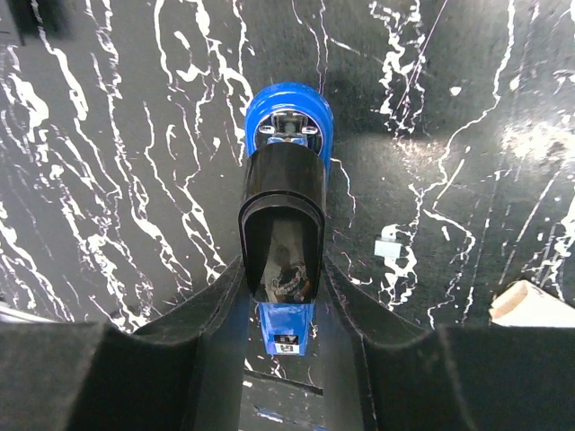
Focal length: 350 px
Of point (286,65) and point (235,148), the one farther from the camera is point (235,148).
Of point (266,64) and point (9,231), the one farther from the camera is point (9,231).
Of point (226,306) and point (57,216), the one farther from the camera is point (57,216).
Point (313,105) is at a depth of 13cm.
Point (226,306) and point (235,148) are 18cm apart.
